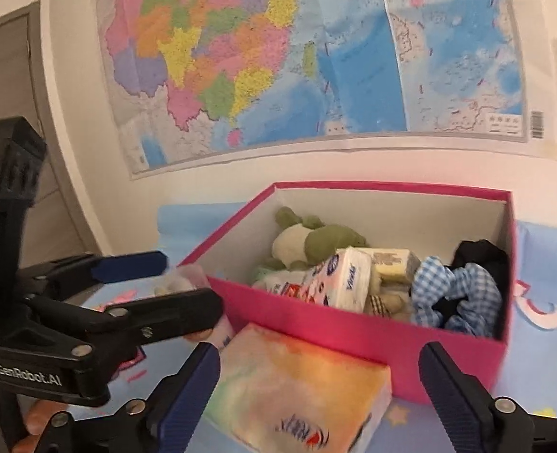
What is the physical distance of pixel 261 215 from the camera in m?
0.37

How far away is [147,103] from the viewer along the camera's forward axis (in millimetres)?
585

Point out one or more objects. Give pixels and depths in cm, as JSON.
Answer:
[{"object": "floral pack", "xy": [342, 274], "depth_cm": 20.3}, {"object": "pastel pack", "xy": [303, 403], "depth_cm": 15.4}]

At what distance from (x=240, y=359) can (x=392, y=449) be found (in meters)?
0.13

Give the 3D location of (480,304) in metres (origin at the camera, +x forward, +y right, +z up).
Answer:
(0.161, 0.136, -0.050)

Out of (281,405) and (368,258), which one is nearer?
(281,405)

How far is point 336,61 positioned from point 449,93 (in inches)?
5.24

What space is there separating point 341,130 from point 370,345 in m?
0.26

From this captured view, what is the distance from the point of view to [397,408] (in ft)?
0.58

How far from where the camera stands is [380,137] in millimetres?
319

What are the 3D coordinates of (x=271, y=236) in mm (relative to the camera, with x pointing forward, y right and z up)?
(387, -9, -13)

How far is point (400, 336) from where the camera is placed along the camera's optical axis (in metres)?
0.15

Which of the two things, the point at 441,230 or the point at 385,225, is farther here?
the point at 385,225

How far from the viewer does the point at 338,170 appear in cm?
37.7

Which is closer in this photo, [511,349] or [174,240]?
[511,349]

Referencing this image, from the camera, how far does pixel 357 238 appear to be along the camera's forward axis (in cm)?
29.4

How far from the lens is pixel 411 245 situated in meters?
0.31

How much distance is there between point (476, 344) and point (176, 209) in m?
0.63
